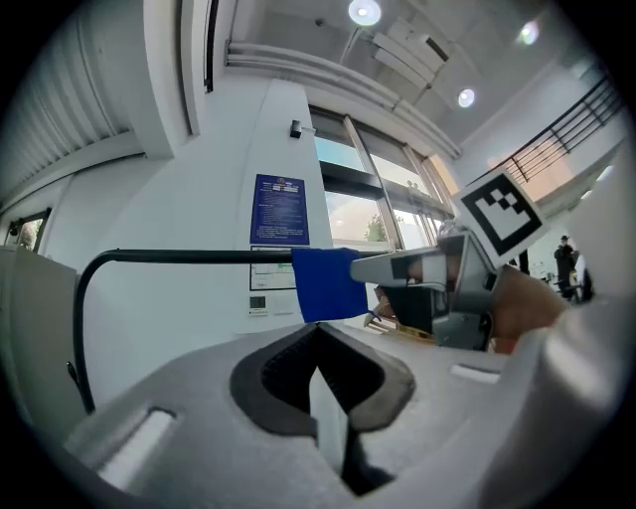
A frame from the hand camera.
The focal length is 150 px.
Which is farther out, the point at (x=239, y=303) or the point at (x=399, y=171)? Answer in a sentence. Between the point at (x=239, y=303) and the point at (x=399, y=171), the greater distance from the camera belongs to the point at (x=399, y=171).
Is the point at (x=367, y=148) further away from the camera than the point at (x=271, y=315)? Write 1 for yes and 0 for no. 1
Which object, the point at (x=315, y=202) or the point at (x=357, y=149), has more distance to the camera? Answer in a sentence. Of the point at (x=315, y=202) and the point at (x=357, y=149), the one with the larger depth is the point at (x=357, y=149).
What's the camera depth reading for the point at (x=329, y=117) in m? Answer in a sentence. Seen from the camera, the point at (x=329, y=117) lies at a depth of 2.14 m.
